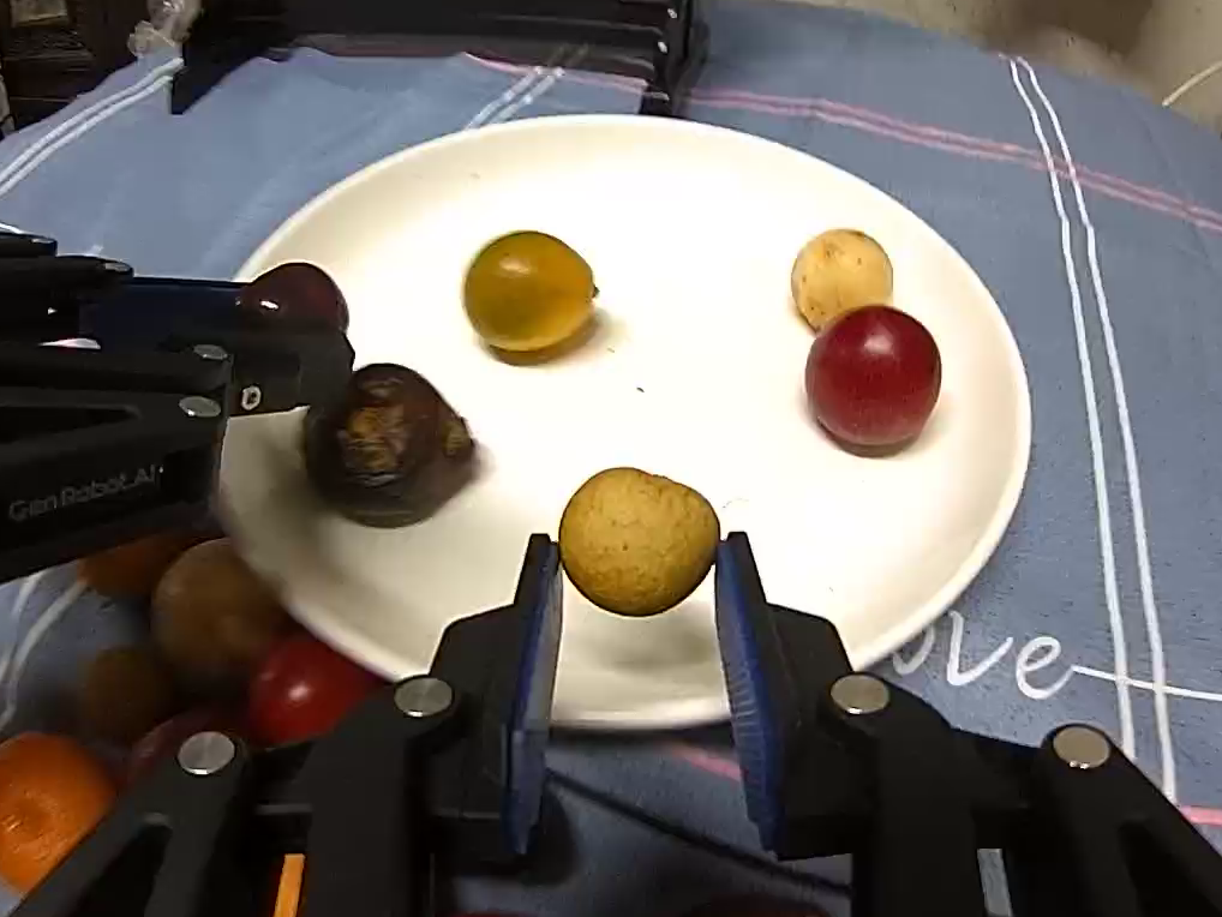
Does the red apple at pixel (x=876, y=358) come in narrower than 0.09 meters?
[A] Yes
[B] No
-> [A] Yes
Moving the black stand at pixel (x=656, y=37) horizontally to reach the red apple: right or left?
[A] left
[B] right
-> [B] right
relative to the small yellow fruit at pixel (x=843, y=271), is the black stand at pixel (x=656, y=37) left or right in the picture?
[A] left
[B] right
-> [A] left
